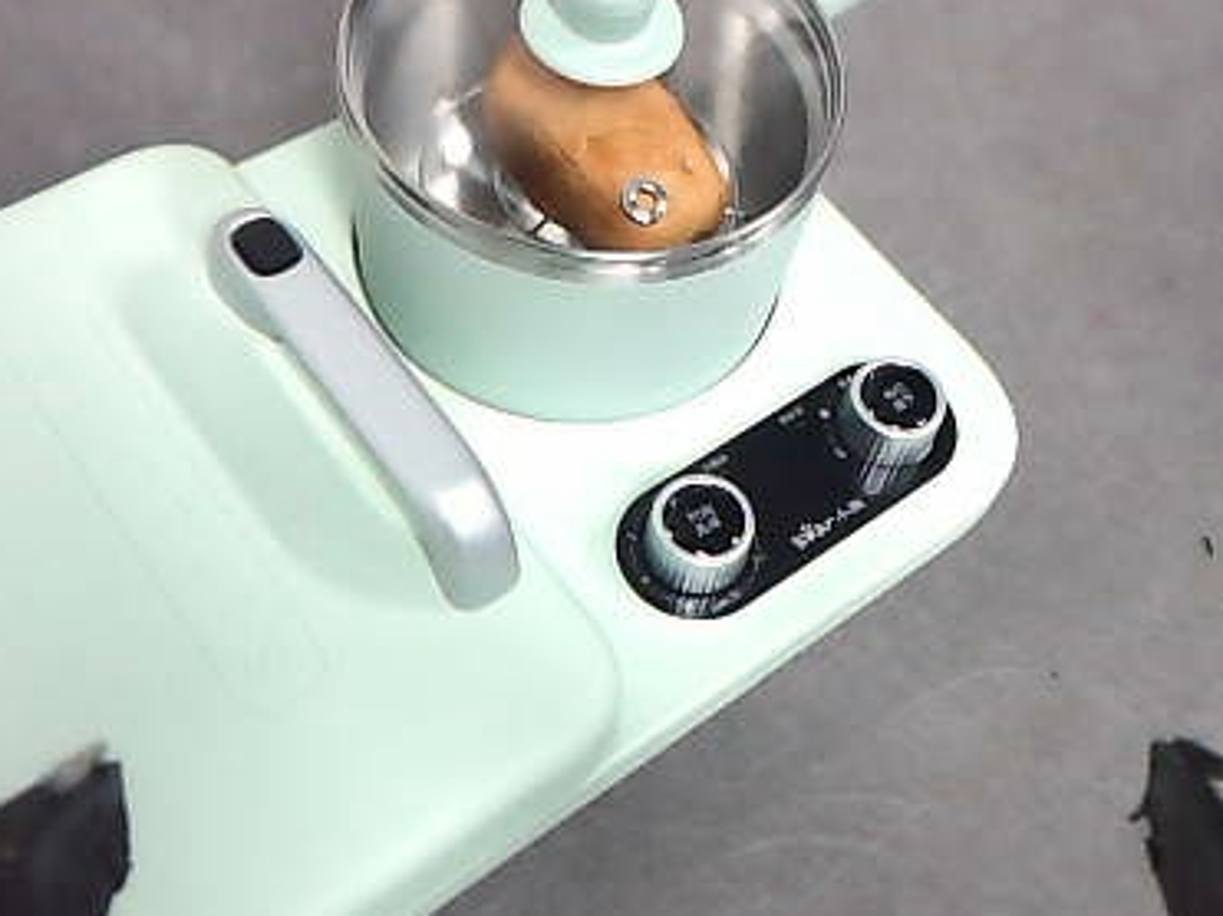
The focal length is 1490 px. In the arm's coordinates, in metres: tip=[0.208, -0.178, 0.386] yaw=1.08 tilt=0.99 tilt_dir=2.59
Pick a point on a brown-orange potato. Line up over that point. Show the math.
Brown-orange potato: at (611, 149)
Where the gripper would land: below the image
Error right in the image ~ 0.008 m
Error up in the image ~ 0.288 m
Image right, in the arm's axes = (cos(yaw), sin(yaw)) = (cos(1.08), sin(1.08)) = (0.471, 0.882)
Image up, in the arm's axes = (-sin(yaw), cos(yaw)) = (-0.882, 0.471)
Move = error right * image right + error up * image up = 0.008 * (0.471, 0.882) + 0.288 * (-0.882, 0.471) = (-0.250, 0.143) m
New position = tip + move = (0.208, -0.178) + (-0.250, 0.143) = (-0.042, -0.035) m
Length of the move = sqrt((-0.250)**2 + 0.143**2) = 0.288 m
Lined up before moving (within 0.02 m)? 0.288 >= 0.02, so no
